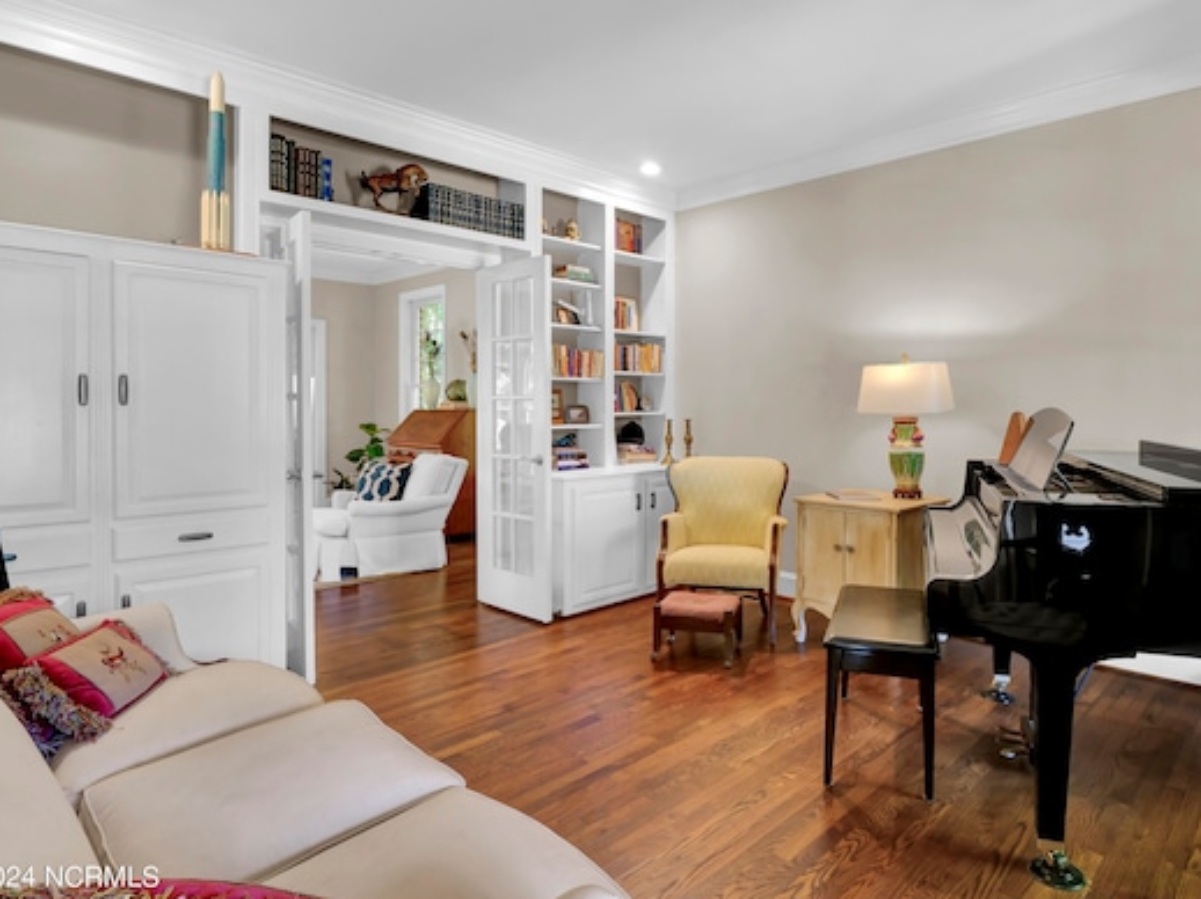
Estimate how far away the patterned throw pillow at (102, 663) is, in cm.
172.1
